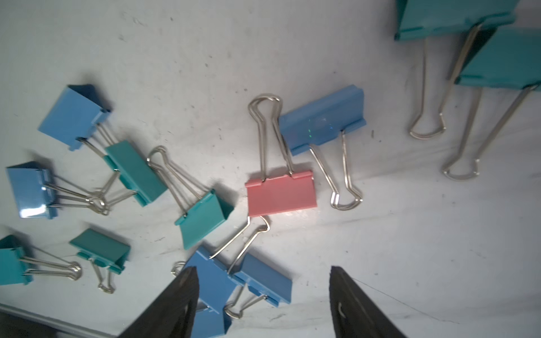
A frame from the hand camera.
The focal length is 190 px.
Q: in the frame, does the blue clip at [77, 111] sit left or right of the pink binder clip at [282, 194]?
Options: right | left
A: left
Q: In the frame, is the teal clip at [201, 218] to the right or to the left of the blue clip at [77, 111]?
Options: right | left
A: right
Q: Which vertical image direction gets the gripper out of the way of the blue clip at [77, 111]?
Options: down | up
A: down
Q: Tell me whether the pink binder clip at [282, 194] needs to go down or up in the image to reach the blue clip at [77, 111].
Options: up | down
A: up
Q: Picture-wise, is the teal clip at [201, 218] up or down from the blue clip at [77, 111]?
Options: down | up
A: down
